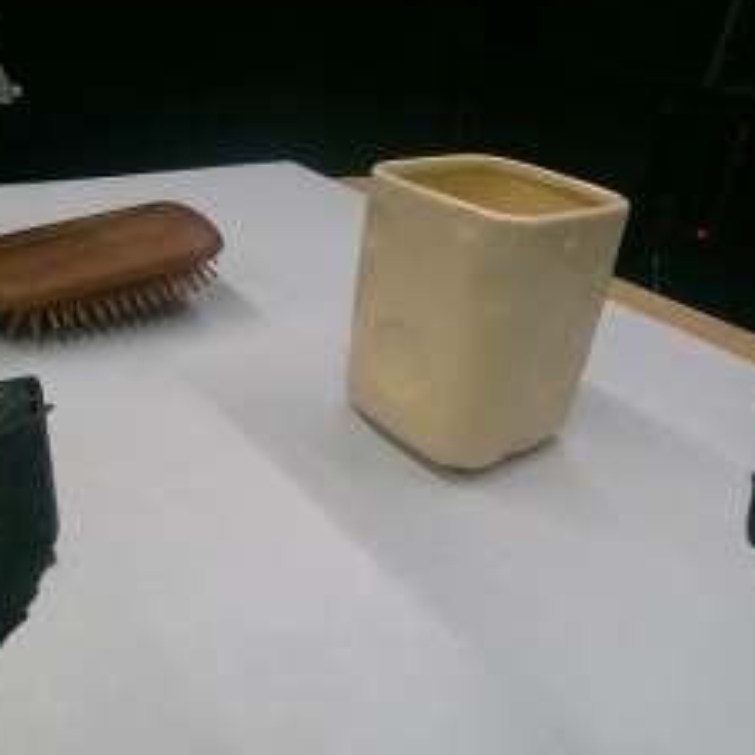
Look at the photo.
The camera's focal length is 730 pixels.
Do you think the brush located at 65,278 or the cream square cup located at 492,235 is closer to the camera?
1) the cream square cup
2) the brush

1

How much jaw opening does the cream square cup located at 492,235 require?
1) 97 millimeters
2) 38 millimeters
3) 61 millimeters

1

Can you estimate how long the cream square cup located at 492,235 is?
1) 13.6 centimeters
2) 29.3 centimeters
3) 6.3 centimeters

1

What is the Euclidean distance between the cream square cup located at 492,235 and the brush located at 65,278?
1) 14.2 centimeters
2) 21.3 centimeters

2

